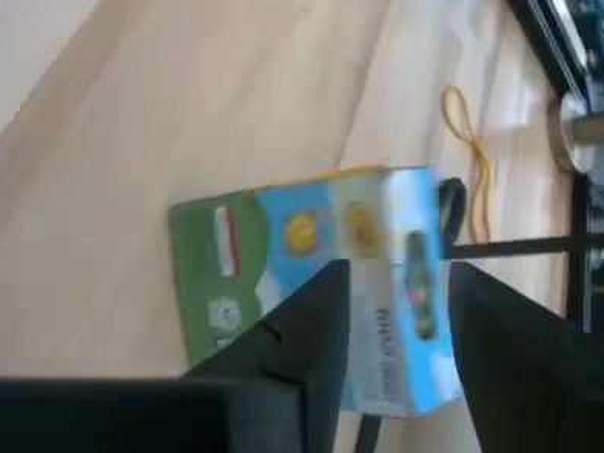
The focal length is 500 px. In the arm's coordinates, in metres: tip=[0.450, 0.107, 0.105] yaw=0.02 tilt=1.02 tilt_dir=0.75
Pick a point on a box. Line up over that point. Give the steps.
Box: at (261, 236)
Where the gripper would land: (145, 294)
Gap right in the picture ≈ 0.010 m
Gap up in the picture ≈ 0.018 m
Picture right, in the arm's axes = (cos(yaw), sin(yaw)) = (cos(0.02), sin(0.02)) = (1.000, 0.020)
Picture up, in the arm's axes = (-sin(yaw), cos(yaw)) = (-0.020, 1.000)
Move = gap right * picture right + gap up * picture up = 0.010 * (1.000, 0.020) + 0.018 * (-0.020, 1.000) = (0.010, 0.018) m
Target = tip + move = (0.450, 0.107) + (0.010, 0.018) = (0.460, 0.125) m
Length of the move = sqrt(0.010^2 + 0.018^2) = 0.021 m
Already lined up (within 0.02 m)? 0.021 >= 0.02, so no
